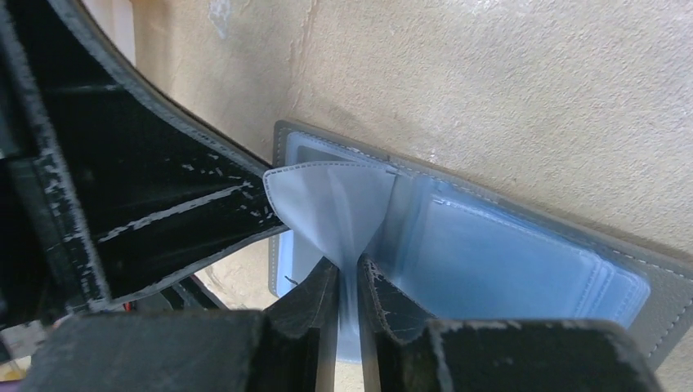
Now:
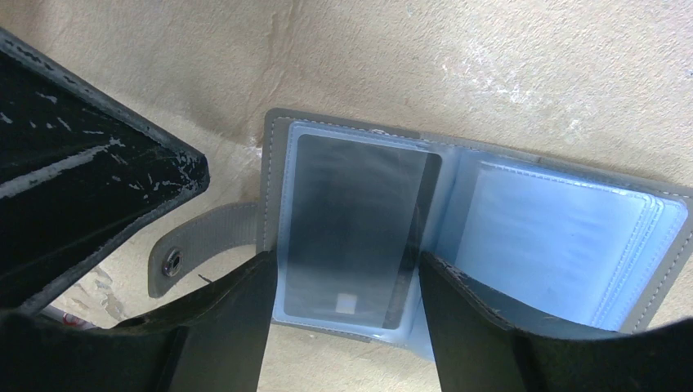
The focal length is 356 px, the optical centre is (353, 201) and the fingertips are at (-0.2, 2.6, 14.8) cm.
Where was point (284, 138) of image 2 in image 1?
[285, 145]
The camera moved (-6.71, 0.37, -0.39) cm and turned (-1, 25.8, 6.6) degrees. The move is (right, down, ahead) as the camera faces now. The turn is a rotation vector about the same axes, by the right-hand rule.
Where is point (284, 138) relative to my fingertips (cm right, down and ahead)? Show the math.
In image 1: (285, 145)
Lens distortion: small
Corrected for the turn = (285, 145) rotated by (1, -25.8, -6.6) degrees = (80, 146)
Disparity in x = 80 - 284 = -204 px
Pixels from centre = 80 - 353 = -273 px
Depth = (focal length · move right - pixels from centre · move ahead) / disparity = (356 · (-6.71) - (-273) · (-0.39)) / (-204) = (-2388.76 - 106.47) / (-204) = -2495.23 / (-204) = 12.2 cm
Right of the camera = (x - centre x) · depth / focal length = (284 - 353) · 12.2 / 356 = -2.4 cm
Down from the camera = (y - centre y) · depth / focal length = (138 - 201) · 12.2 / 356 = -2.2 cm
Offset = (right, down, depth) - fingertips = (-2.4, -2.2, 12.2) - (-0.2, 2.6, 14.8) = (-2.2, -4.8, -2.6) cm
Between the fingers? no
